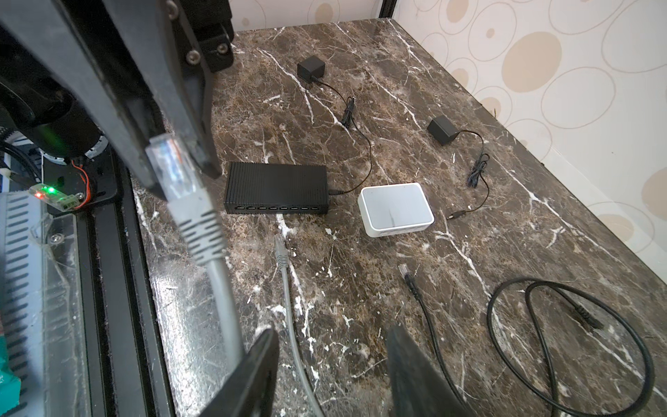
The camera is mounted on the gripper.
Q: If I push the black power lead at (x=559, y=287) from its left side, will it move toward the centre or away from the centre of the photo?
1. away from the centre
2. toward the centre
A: 1.
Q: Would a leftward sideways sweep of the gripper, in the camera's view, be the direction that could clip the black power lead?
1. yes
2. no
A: 2.
